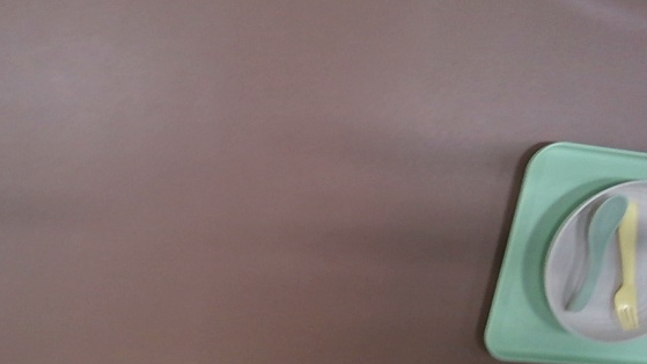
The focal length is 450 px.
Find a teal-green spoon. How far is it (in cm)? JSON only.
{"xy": [607, 217], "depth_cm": 50.1}
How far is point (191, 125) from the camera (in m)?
0.463
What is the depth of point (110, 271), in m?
0.490
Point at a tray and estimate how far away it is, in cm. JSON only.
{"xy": [566, 173], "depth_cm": 50.3}
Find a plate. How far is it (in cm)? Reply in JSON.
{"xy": [596, 324], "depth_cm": 53.7}
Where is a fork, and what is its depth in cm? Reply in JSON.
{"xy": [625, 298], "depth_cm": 52.8}
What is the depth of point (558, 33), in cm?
47.3
